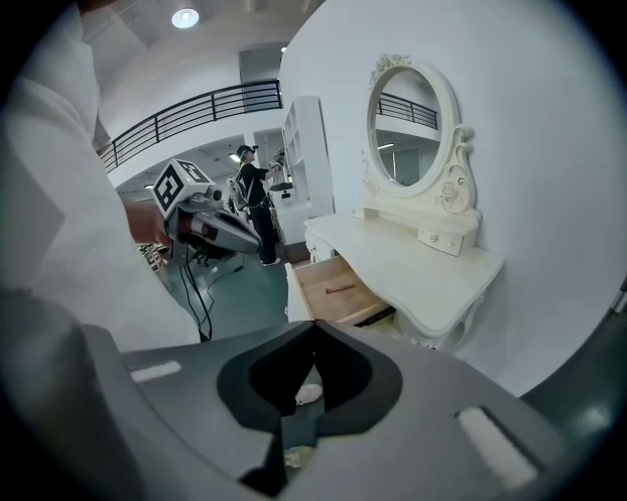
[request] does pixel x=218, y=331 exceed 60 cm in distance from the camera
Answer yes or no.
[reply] yes
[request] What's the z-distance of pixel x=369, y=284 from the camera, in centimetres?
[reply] 40.1 cm
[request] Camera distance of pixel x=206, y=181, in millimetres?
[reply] 201 mm
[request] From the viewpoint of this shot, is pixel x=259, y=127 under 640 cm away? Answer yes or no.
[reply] yes
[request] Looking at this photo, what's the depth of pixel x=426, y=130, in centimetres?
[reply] 47.0 cm
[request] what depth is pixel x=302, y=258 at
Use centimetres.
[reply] 139.9 cm
